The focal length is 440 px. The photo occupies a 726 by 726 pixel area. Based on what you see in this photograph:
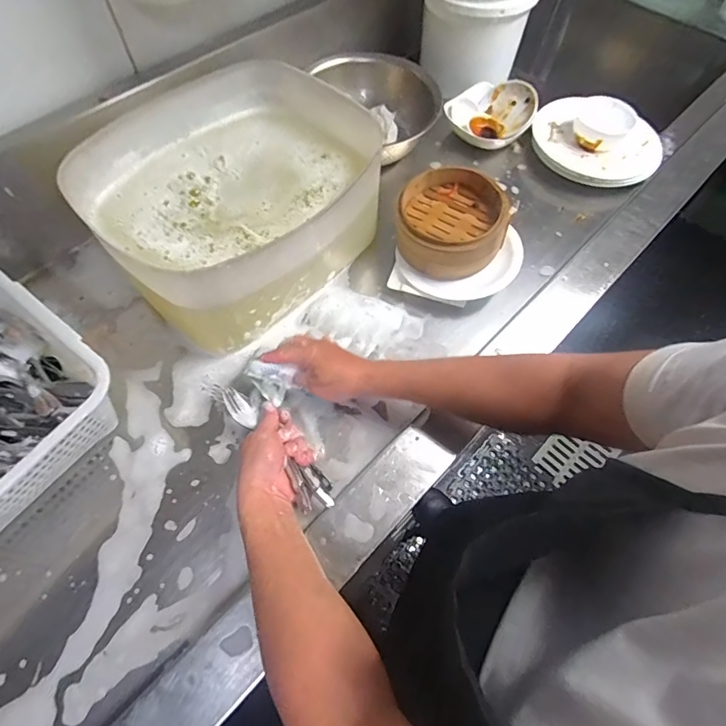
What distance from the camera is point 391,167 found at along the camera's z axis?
823 millimetres

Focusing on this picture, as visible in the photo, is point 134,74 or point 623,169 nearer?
point 134,74

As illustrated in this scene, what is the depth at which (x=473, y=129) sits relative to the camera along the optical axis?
0.834m

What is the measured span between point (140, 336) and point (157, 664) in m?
0.422

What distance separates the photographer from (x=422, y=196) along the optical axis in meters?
0.692

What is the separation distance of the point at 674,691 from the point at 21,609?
2.000 ft

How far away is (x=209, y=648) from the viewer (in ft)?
1.500

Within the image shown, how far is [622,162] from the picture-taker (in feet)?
2.692

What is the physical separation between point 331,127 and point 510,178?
36.4 centimetres

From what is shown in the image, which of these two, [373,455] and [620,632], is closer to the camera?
[620,632]

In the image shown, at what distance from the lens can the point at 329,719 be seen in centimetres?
29.5

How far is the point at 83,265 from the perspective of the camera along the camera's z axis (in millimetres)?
709

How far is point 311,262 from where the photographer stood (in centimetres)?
59.3

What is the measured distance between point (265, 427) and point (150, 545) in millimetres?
196

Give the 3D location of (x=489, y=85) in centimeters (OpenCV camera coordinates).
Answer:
(24.8, -54.5, 86.7)

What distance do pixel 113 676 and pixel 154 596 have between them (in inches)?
3.10

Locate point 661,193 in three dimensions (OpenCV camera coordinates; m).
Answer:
(0.527, -0.299, 0.779)

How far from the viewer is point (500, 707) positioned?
0.284 m

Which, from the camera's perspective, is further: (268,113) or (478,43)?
(478,43)

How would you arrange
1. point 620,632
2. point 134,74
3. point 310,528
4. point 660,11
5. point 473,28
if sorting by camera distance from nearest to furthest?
1. point 620,632
2. point 310,528
3. point 134,74
4. point 473,28
5. point 660,11

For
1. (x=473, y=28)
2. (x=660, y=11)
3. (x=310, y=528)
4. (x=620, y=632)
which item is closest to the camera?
(x=620, y=632)

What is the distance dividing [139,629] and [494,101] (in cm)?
101.5

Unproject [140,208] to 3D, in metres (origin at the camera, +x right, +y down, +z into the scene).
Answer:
(-0.304, -0.211, 0.604)
